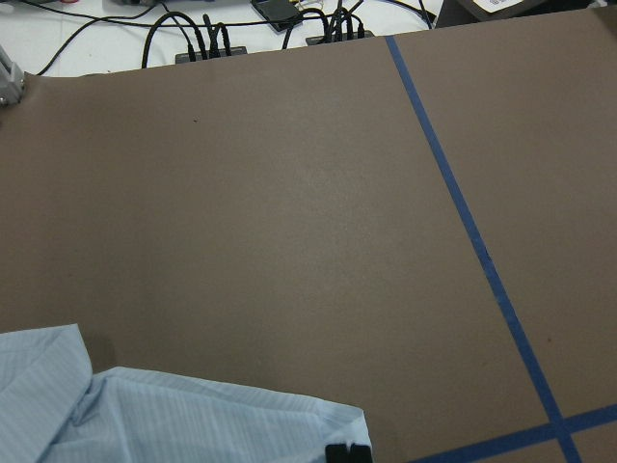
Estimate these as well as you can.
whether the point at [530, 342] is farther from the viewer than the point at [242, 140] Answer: No.
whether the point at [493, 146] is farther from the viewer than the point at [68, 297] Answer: Yes.
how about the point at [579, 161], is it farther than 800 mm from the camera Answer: No.
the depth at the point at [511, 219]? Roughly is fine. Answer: 380 mm.
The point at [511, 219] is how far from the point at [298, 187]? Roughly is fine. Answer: Best guess: 184 mm.
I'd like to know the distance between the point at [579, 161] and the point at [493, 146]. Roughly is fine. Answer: 80 mm or so.
